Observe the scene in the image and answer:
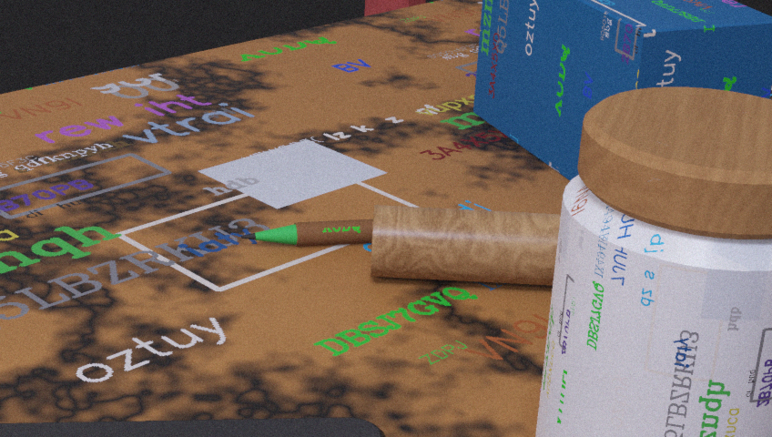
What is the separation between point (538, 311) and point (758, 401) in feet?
0.547

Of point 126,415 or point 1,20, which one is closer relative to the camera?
point 126,415

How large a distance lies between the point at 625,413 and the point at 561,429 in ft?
0.070

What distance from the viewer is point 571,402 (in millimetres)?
309

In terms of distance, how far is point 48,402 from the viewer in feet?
1.277

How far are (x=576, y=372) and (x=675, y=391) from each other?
2.4 cm

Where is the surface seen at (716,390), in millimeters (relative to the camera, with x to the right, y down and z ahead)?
(70, 36, 290)

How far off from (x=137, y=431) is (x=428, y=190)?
214 mm

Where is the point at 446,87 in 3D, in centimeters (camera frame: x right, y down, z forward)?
(3.0, -6.4, 67.2)

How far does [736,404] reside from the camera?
0.957ft

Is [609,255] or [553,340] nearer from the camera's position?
[609,255]

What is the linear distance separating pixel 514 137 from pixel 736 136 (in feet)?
1.022

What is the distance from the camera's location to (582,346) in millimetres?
302

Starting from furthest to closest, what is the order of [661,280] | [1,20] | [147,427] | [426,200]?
[1,20]
[426,200]
[147,427]
[661,280]

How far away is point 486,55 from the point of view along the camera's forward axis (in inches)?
24.39

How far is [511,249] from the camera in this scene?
1.505 feet

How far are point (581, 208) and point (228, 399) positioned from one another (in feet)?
0.464

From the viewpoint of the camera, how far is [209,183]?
0.544 meters

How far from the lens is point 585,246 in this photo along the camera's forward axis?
295 mm

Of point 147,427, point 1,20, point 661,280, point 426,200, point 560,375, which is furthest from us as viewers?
point 1,20

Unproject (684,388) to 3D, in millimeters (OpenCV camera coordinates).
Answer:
(63, 36, 290)

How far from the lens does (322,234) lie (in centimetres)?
49.1
